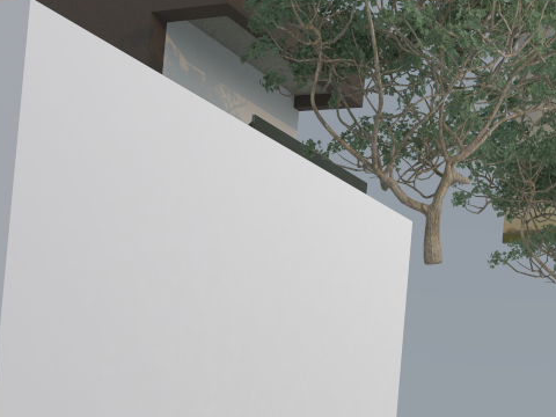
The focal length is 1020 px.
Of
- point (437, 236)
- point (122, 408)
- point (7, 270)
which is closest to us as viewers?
point (7, 270)

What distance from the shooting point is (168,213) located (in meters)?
4.94

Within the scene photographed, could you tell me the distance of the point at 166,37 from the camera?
39.9 feet

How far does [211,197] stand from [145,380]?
1.05m

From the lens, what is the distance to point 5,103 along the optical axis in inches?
162

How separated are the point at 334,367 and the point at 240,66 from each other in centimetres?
765

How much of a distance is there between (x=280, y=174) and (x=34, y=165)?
6.71 ft

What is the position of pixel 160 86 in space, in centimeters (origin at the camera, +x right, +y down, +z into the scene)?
(-54, -55, 492)

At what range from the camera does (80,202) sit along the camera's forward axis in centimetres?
437

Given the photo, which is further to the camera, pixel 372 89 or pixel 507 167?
pixel 507 167

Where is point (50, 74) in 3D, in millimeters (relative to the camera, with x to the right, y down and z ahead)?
(-900, -518, 4246)

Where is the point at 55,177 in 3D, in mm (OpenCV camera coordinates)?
(-897, -117, 4241)

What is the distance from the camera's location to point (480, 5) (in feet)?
31.7

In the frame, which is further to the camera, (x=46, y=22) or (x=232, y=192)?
(x=232, y=192)

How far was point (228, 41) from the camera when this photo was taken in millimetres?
13067

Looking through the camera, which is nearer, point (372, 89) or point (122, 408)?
point (122, 408)

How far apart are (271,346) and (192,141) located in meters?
1.34

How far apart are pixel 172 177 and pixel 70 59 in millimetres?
836

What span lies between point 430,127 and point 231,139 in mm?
5281

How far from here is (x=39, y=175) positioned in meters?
4.16

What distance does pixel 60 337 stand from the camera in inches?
166

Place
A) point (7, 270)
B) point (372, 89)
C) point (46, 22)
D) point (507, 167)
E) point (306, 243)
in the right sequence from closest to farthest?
point (7, 270) < point (46, 22) < point (306, 243) < point (372, 89) < point (507, 167)

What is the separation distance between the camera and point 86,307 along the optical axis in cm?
438
